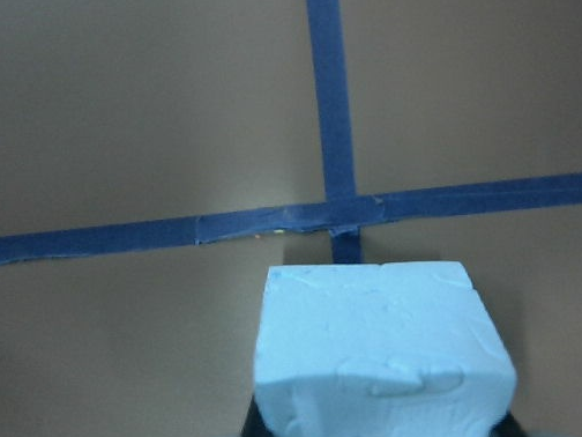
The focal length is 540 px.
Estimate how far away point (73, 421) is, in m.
0.197
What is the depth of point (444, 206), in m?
0.175
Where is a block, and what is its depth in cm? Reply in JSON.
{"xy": [387, 377], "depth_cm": 11.8}
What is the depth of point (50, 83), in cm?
17.8
